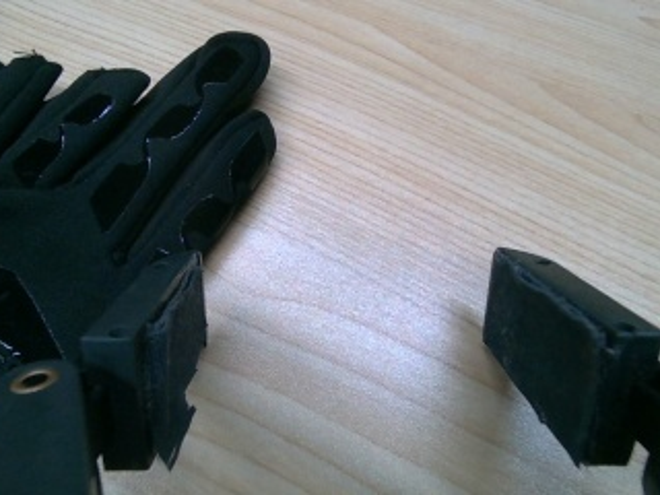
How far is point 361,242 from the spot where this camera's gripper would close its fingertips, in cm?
1.6

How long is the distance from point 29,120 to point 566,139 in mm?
163

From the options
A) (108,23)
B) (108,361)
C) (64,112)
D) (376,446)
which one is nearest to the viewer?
(108,361)

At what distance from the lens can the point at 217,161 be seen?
0.394ft

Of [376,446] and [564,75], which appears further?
[564,75]

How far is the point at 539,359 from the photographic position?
0.256 feet

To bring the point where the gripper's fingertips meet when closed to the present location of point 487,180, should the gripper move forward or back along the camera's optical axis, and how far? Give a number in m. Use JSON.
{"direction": "forward", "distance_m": 0.023}

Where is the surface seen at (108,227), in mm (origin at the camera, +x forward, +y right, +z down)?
(107, -54, -5)

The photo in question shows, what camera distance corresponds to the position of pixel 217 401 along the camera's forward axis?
0.100 metres

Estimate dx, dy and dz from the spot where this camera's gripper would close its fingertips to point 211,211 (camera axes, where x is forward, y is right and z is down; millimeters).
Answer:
(3, -34, -18)

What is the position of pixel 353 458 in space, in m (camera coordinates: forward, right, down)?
(0.096, 0.005, 0.045)

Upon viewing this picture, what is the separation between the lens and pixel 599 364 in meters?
0.065

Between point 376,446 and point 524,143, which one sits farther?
point 524,143

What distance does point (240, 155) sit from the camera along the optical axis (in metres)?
0.124

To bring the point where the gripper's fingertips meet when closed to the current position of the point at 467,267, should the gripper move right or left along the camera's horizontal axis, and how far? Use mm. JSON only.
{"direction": "right", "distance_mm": 33}

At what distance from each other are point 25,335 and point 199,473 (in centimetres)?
4.7

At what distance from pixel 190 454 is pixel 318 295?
0.047m

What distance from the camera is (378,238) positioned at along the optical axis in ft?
0.407

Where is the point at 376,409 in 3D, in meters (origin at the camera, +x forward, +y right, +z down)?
(0.101, 0.010, 0.036)

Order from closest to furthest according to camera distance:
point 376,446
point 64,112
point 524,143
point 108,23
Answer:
point 376,446
point 64,112
point 524,143
point 108,23

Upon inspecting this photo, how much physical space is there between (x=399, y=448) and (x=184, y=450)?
0.152ft

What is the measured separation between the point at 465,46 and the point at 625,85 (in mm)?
55

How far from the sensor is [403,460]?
9.6cm

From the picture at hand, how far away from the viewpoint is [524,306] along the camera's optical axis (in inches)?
3.21

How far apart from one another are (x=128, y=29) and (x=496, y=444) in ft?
0.595

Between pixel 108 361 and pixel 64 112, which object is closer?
pixel 108 361

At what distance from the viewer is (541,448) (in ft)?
0.326
